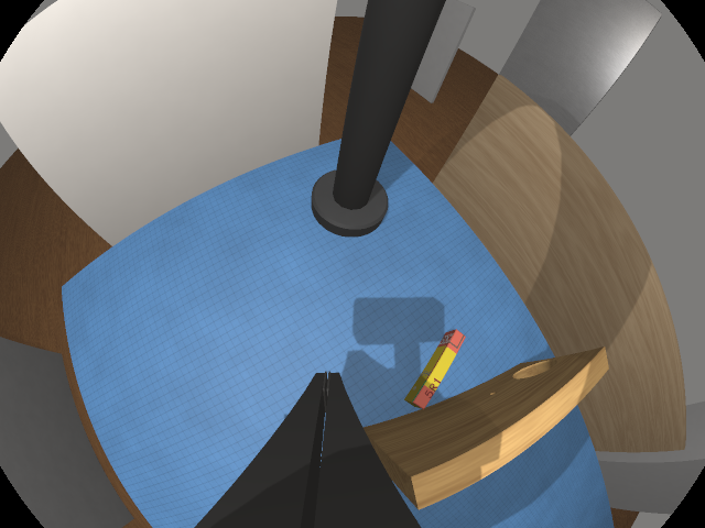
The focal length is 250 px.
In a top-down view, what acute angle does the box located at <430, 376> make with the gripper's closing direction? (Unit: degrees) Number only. 50
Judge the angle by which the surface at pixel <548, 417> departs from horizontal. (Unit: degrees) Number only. 0
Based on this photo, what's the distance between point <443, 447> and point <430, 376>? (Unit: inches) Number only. 4
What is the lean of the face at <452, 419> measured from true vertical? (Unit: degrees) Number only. 0
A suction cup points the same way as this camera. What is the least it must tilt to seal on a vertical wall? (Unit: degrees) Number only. 65
